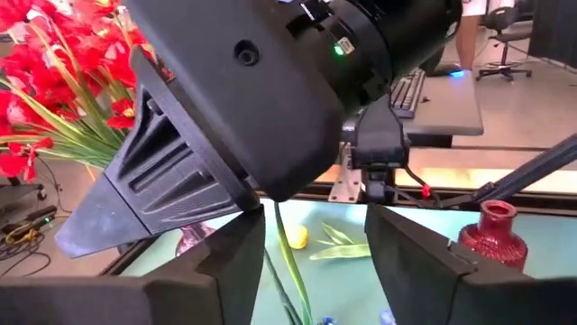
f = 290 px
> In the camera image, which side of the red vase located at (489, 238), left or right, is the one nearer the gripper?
Left.
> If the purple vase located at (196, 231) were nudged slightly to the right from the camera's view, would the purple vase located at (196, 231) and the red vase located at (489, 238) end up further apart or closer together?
Closer together.
